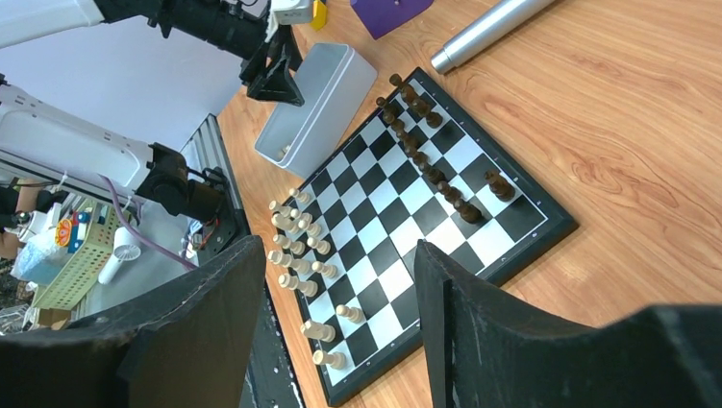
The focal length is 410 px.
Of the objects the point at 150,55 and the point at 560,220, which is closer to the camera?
the point at 560,220

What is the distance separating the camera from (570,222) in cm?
32.5

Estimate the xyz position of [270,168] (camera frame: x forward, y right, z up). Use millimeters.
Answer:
(675, -148, 59)

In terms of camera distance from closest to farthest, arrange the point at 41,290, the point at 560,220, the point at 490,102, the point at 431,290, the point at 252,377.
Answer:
the point at 431,290, the point at 560,220, the point at 490,102, the point at 252,377, the point at 41,290

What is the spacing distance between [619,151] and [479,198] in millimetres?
117

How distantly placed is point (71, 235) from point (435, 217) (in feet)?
2.964

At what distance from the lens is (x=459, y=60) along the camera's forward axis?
47.1 cm

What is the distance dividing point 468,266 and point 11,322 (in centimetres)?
397.8

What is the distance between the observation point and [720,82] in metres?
0.306

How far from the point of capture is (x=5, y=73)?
0.731 metres

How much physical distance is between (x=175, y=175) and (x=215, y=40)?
226mm

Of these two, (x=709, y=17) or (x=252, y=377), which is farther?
(x=252, y=377)

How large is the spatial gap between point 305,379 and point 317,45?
1.493ft

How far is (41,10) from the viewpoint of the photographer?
1.414 feet

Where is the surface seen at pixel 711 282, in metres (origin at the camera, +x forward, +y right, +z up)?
(0.267, 0.226, -0.051)

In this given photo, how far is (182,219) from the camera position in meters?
0.813

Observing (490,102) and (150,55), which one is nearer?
(490,102)

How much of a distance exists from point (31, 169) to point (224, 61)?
0.451m

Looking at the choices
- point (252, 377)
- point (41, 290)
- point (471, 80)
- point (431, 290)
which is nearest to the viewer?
point (431, 290)

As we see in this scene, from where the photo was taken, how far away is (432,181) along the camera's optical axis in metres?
0.417

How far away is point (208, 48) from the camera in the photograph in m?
0.832

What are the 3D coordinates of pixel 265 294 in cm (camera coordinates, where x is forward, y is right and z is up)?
(55.8, -12.9, -12.2)

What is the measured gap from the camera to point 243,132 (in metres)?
0.790
